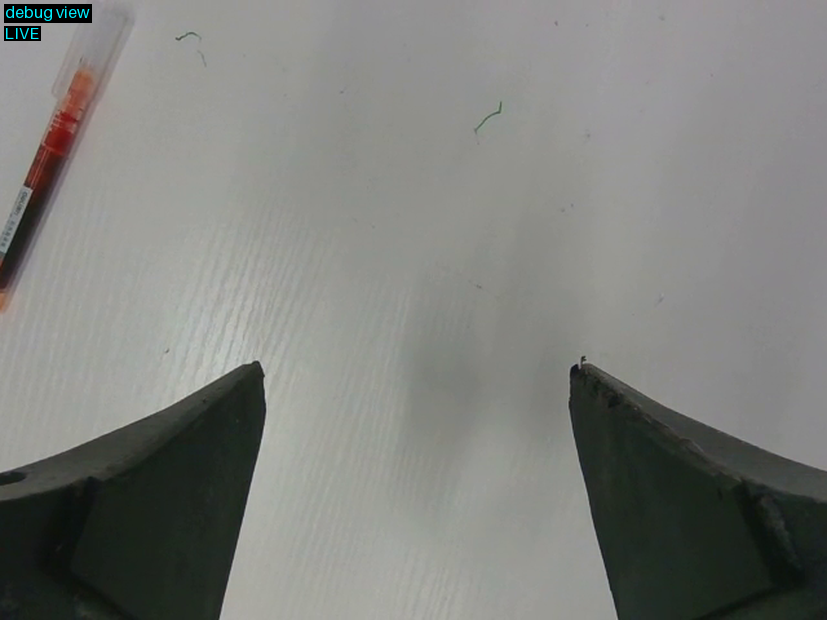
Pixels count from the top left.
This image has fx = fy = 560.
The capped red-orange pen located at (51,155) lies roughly 20 cm from the fingertips.
